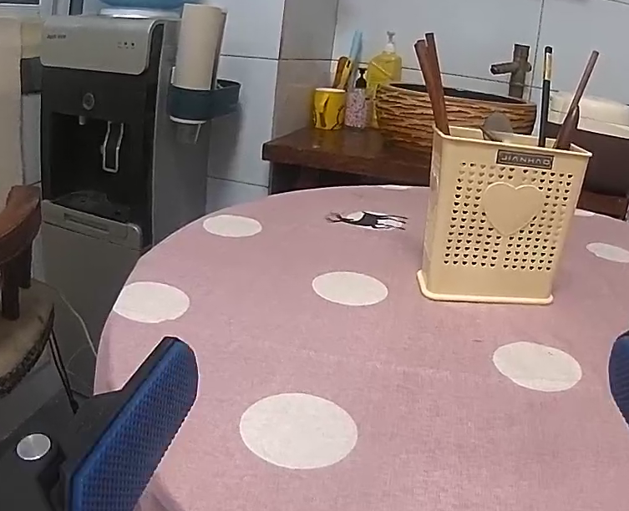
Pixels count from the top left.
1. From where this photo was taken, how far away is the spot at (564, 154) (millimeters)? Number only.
409
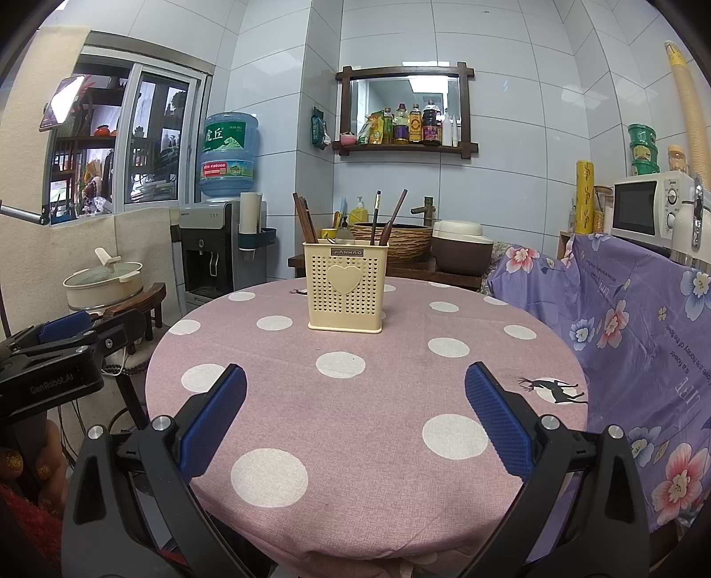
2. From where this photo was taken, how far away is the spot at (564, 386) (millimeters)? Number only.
294
